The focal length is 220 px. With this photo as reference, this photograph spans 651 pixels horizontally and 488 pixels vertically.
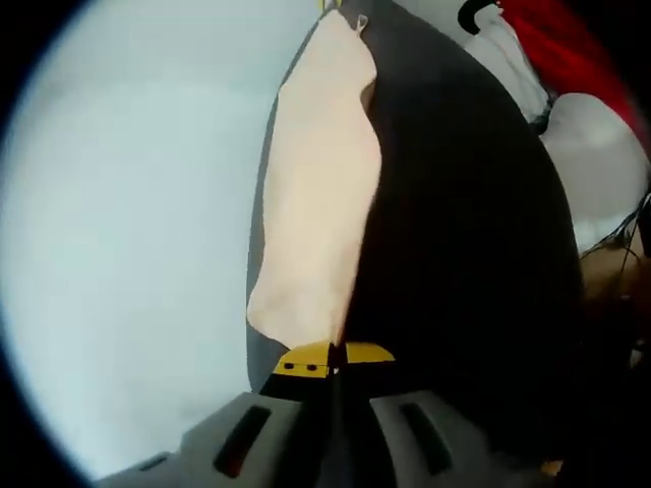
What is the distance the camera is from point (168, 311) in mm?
480

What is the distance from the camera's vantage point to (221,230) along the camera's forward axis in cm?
62.9

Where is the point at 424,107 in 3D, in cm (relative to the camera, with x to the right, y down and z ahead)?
(5.1, -7.6, 9.1)

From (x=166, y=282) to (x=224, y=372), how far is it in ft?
1.067

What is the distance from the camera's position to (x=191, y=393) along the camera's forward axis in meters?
0.436

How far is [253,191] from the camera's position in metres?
0.719

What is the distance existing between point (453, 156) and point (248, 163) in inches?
31.42

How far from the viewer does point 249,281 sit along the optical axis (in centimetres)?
57.8

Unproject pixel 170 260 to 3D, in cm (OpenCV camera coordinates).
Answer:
(-48.7, 4.4, 52.0)

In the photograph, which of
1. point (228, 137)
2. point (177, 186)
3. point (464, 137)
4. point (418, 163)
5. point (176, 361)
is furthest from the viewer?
point (228, 137)

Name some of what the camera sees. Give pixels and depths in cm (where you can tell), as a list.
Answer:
- black table (458, 254): 7.4 cm
- towel (315, 203)

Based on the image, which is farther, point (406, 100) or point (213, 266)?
point (213, 266)

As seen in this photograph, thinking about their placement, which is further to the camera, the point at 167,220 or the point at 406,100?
the point at 167,220

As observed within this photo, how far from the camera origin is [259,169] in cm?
71.9

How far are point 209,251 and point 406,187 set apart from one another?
0.646 meters

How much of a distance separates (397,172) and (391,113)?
1.79 inches

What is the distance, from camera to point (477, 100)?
0.062 meters

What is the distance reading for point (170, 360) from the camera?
1.438ft
